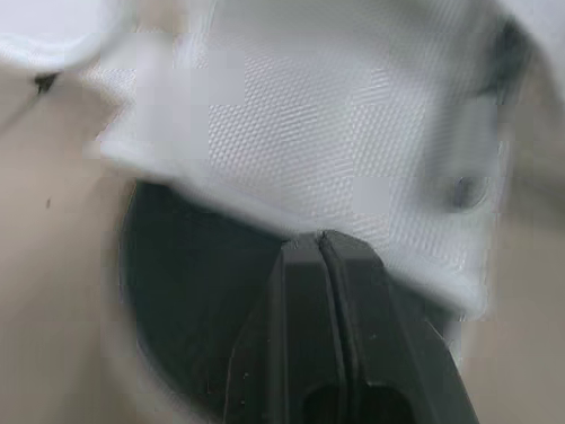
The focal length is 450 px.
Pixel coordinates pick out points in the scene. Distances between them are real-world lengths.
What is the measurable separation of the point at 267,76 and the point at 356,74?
2.2 centimetres

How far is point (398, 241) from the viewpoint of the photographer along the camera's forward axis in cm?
9.8

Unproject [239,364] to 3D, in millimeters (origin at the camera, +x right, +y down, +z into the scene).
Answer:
(-6, 21, 61)

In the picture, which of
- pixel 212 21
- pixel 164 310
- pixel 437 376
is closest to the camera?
pixel 437 376

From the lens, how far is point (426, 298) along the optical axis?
0.10 meters

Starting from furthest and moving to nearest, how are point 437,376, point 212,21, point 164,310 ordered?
point 212,21 > point 164,310 > point 437,376

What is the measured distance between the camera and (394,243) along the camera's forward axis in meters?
0.10

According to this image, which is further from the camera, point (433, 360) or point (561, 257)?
point (561, 257)

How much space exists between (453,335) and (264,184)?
0.06m

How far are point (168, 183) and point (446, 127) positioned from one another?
0.223 feet

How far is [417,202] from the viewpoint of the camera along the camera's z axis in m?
0.10

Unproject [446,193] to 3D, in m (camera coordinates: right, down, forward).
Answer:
(0.039, -0.004, 0.106)

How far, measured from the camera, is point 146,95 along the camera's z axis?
0.376 ft

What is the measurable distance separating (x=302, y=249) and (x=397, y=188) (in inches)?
1.28

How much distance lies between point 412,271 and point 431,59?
0.05 meters

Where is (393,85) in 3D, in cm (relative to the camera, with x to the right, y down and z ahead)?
(2.7, -3.1, 10.9)

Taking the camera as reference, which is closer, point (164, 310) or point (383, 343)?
point (383, 343)

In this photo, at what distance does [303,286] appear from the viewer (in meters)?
0.07

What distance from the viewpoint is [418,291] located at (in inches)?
3.77

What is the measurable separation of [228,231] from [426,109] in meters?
0.06

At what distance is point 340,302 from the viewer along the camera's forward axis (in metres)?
0.07

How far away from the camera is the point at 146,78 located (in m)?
0.12
